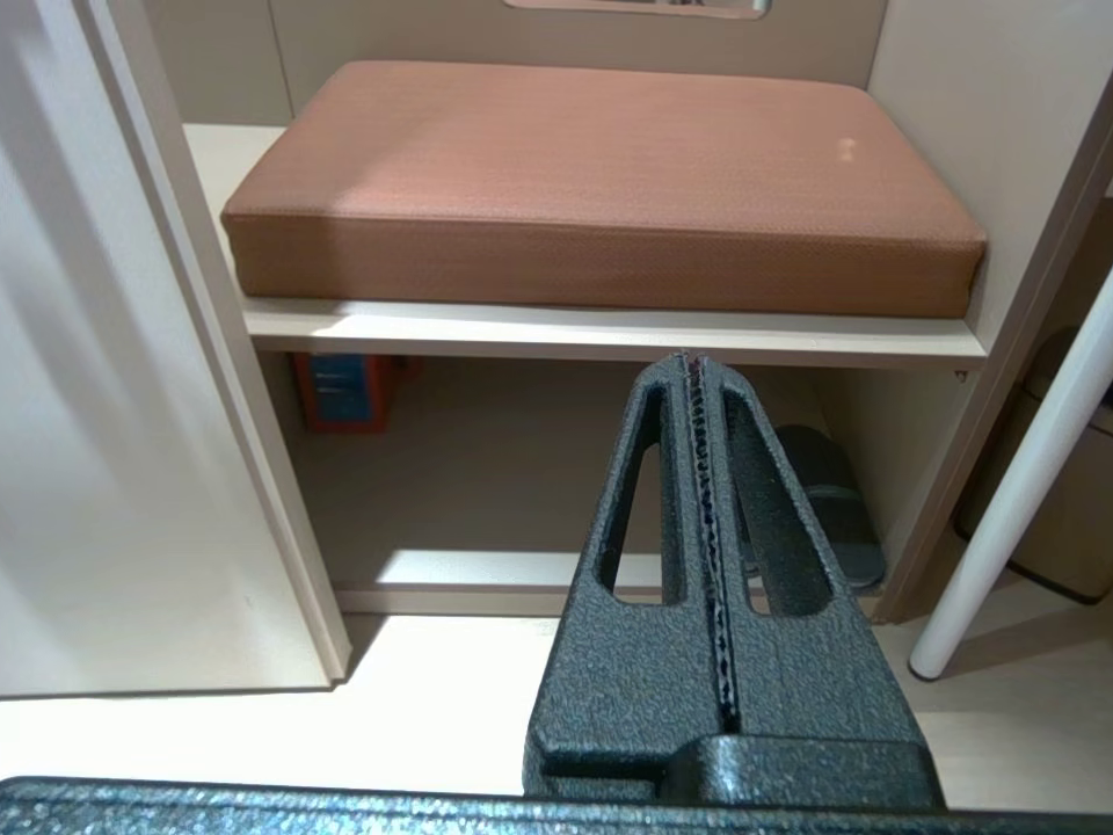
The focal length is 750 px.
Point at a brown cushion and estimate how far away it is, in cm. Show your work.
Position in the image: (460, 181)
Endpoints: (247, 176), (953, 198)
Span in pixels = √((953 - 247)² + (198 - 176)²) = 706 px
Actual span ≈ 68.2 cm
Distance = focal length · actual span / span in pixels = 750 · 68.2 / 706 = 72.5 cm
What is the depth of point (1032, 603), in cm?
100.7
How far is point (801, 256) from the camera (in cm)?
68.8
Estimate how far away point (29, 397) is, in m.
0.578
